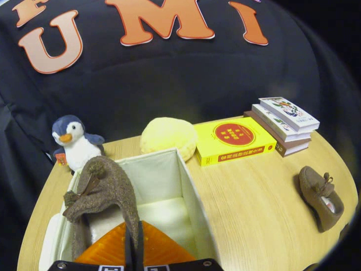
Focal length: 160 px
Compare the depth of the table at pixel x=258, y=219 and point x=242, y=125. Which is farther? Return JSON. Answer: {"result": "point x=242, y=125"}
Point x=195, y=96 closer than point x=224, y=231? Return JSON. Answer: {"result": false}
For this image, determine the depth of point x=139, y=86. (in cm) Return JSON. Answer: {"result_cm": 59.4}
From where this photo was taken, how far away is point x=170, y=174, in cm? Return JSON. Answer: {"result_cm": 30.5}
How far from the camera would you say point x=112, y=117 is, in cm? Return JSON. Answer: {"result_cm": 65.0}
